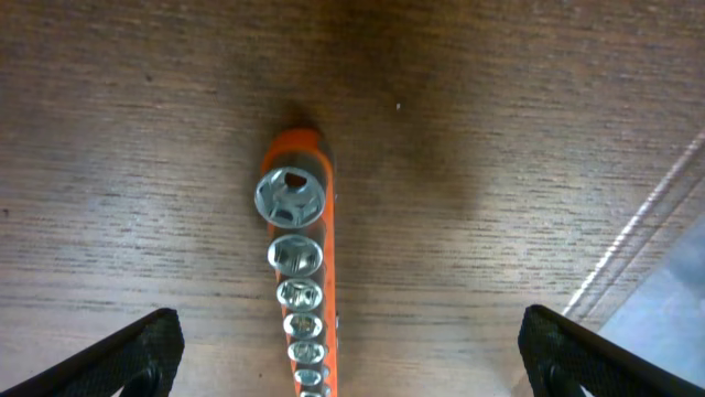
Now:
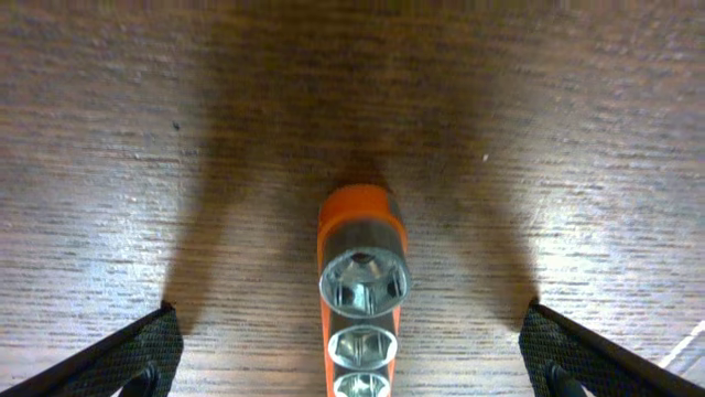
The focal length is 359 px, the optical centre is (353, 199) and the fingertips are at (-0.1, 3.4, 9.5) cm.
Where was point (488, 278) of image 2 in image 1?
[413, 214]
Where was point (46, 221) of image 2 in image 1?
[50, 158]
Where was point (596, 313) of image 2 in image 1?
[511, 249]
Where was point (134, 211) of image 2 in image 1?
[120, 150]
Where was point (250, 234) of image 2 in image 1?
[213, 171]
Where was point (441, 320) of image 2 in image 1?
[378, 252]
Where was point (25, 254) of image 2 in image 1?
[34, 187]
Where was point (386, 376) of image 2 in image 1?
[320, 285]
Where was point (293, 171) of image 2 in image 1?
[244, 117]
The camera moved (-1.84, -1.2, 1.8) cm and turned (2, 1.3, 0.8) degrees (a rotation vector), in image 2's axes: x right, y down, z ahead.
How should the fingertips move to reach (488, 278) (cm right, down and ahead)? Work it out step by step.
Match in image 1: (413, 214)
Lens distortion: small
With the camera's turn undone = (413, 214) rotated by (-2, -1.3, -0.8) degrees = (405, 226)
Parallax in x = 405 - 488 = -83 px
Pixels from centre = 405 - 353 = 52 px
Depth = (focal length * move right - pixels from centre * move ahead) / parallax = (359 * (-1.84) - 52 * 1.8) / (-83) = (-660.56 - 93.6) / (-83) = -754.16 / (-83) = 9.1 cm
Right of the camera = (x - centre x) * depth / focal length = (488 - 353) * 9.1 / 359 = 3.4 cm
Down from the camera = (y - centre y) * depth / focal length = (278 - 199) * 9.1 / 359 = 2.0 cm
From the fingertips = (right, down, depth) - fingertips = (3.4, 2.0, 9.1) - (-0.1, 3.4, 9.5) = (3.5, -1.4, -0.4) cm
Between the fingers? maybe
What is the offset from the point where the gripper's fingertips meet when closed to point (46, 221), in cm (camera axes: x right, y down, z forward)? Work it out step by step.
Match in image 1: (50, 158)
Lens distortion: small
With the camera's turn undone = (50, 158) rotated by (-2, -1.3, -0.8) degrees = (36, 174)
Parallax in y = 174 - 221 = -47 px
Pixels from centre = 174 - 199 = -25 px
Depth = (focal length * move down - pixels from centre * move ahead) / parallax = (359 * (-1.2) - (-25) * 1.8) / (-47) = (-430.8 - (-45)) / (-47) = -385.8 / (-47) = 8.2 cm
Right of the camera = (x - centre x) * depth / focal length = (46 - 353) * 8.2 / 359 = -7.0 cm
Down from the camera = (y - centre y) * depth / focal length = (221 - 199) * 8.2 / 359 = 0.5 cm
From the fingertips = (right, down, depth) - fingertips = (-7.0, 0.5, 8.2) - (-0.1, 3.4, 9.5) = (-6.9, -2.9, -1.3) cm
Between the fingers? no
